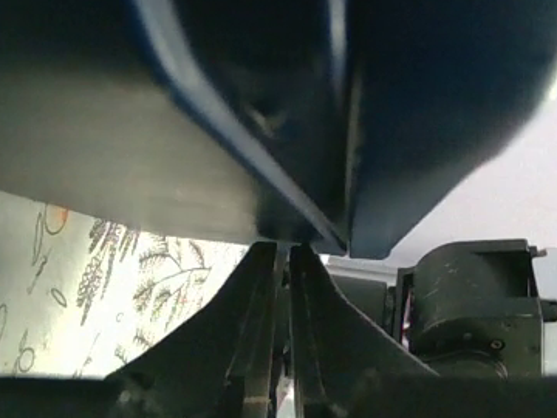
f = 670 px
[INFO] 3D dist the spot at (x=54, y=171) to the spot at (x=418, y=144): 2.1 inches.
[INFO] viewer distance to the spot at (x=54, y=171): 3.8 inches.
[INFO] measured depth of the spot at (x=36, y=208): 4.9 inches.
